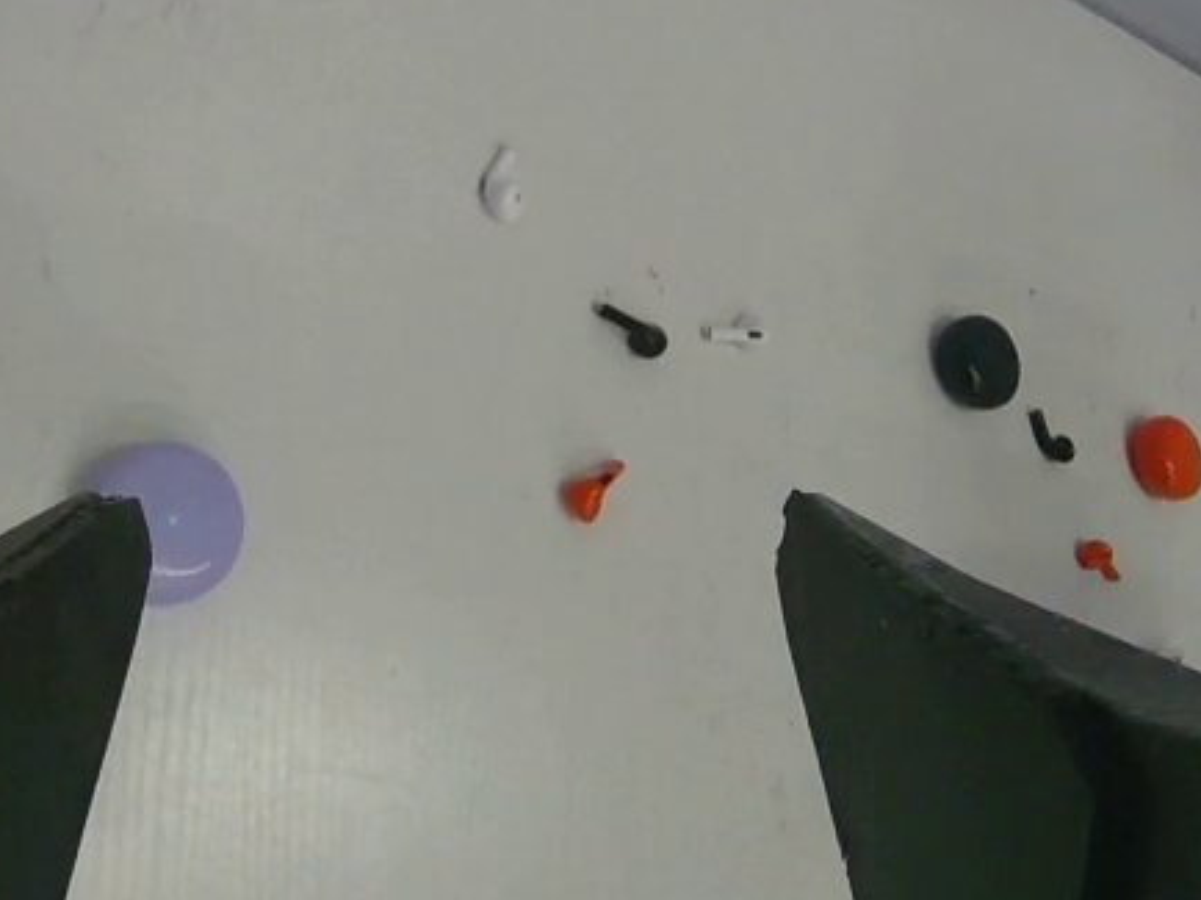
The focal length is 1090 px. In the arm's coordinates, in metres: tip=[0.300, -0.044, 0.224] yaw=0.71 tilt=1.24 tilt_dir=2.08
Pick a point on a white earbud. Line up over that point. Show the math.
White earbud: at (499, 189)
Spot straight below the gripper: (106, 626)
Gap right in the image: about 0.130 m
Gap up in the image: about 0.174 m
Image right, in the arm's axes = (cos(yaw), sin(yaw)) = (cos(0.71), sin(0.71)) = (0.758, 0.652)
Image up, in the arm's axes = (-sin(yaw), cos(yaw)) = (-0.652, 0.758)
Move = gap right * image right + gap up * image up = 0.130 * (0.758, 0.652) + 0.174 * (-0.652, 0.758) = (-0.015, 0.217) m
Target = tip + move = (0.300, -0.044) + (-0.015, 0.217) = (0.285, 0.173) m
Distance to move = sqrt((-0.015)^2 + 0.217^2) = 0.218 m
Lined up before moving (within 0.02 m)? 0.218 >= 0.02, so no
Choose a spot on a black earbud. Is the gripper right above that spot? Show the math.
Black earbud: at (648, 342)
Spot straight below the gripper: (106, 626)
Gap right in the image: about 0.201 m
Gap up in the image: about 0.124 m
Image right, in the arm's axes = (cos(yaw), sin(yaw)) = (cos(0.71), sin(0.71)) = (0.758, 0.652)
Image up, in the arm's axes = (-sin(yaw), cos(yaw)) = (-0.652, 0.758)
Move = gap right * image right + gap up * image up = 0.201 * (0.758, 0.652) + 0.124 * (-0.652, 0.758) = (0.072, 0.225) m
Target = tip + move = (0.300, -0.044) + (0.072, 0.225) = (0.372, 0.181) m
Distance to move = sqrt(0.072^2 + 0.225^2) = 0.236 m
Lined up (within 0.02 m)? 0.236 >= 0.02, so no
